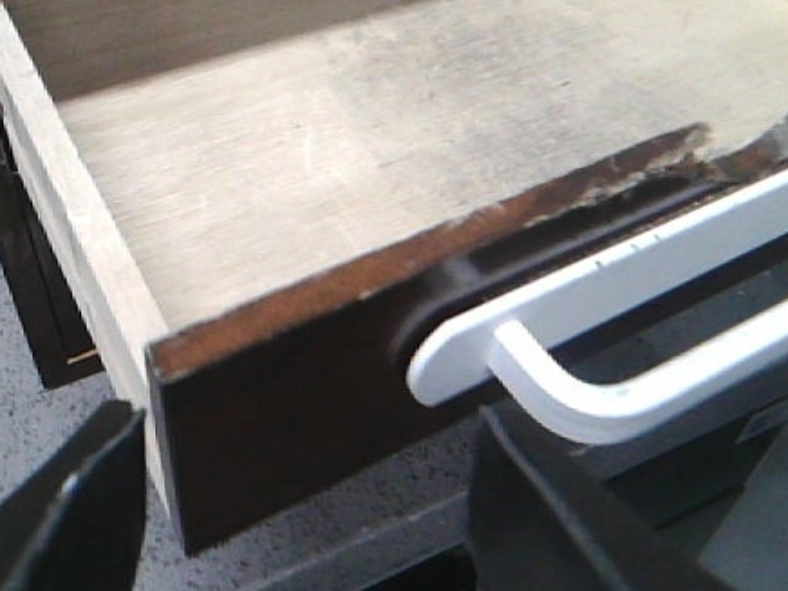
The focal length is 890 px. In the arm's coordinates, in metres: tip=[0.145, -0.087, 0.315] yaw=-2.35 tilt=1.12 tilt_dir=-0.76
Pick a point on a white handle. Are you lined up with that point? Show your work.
White handle: at (579, 411)
Spot straight below the gripper: below the image
Gap right in the image: about 0.057 m
Gap up in the image: about 0.043 m
Image right, in the arm's axes = (cos(yaw), sin(yaw)) = (cos(-2.35), sin(-2.35)) = (-0.703, -0.711)
Image up, in the arm's axes = (-sin(yaw), cos(yaw)) = (0.711, -0.703)
Move = gap right * image right + gap up * image up = 0.057 * (-0.703, -0.711) + 0.043 * (0.711, -0.703) = (-0.009, -0.071) m
Target = tip + move = (0.145, -0.087) + (-0.009, -0.071) = (0.136, -0.158) m
Length of the move = sqrt((-0.009)^2 + (-0.071)^2) = 0.072 m
Lined up (within 0.02 m)? 0.072 >= 0.02, so no
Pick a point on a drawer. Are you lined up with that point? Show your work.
Drawer: at (318, 103)
Spot straight below the gripper: below the image
Gap right in the image: about 0.002 m
Gap up in the image: about 0.193 m
Image right, in the arm's axes = (cos(yaw), sin(yaw)) = (cos(-2.35), sin(-2.35)) = (-0.703, -0.711)
Image up, in the arm's axes = (-sin(yaw), cos(yaw)) = (0.711, -0.703)
Move = gap right * image right + gap up * image up = 0.002 * (-0.703, -0.711) + 0.193 * (0.711, -0.703) = (0.136, -0.137) m
Target = tip + move = (0.145, -0.087) + (0.136, -0.137) = (0.281, -0.224) m
Length of the move = sqrt(0.136^2 + (-0.137)^2) = 0.193 m
Lined up (within 0.02 m)? 0.193 >= 0.02, so no
